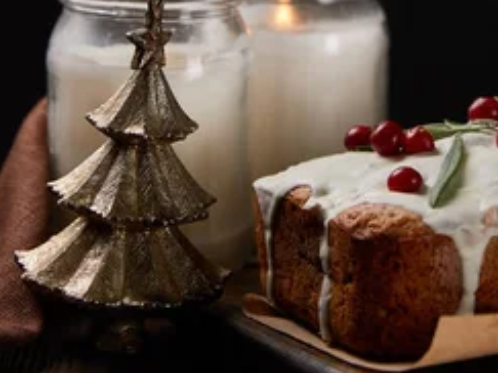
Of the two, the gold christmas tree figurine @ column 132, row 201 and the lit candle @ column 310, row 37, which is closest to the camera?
gold christmas tree figurine
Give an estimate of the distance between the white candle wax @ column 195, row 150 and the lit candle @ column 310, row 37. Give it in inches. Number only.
4.0
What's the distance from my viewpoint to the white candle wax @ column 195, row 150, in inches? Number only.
42.6
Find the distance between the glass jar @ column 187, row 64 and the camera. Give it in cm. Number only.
108.0
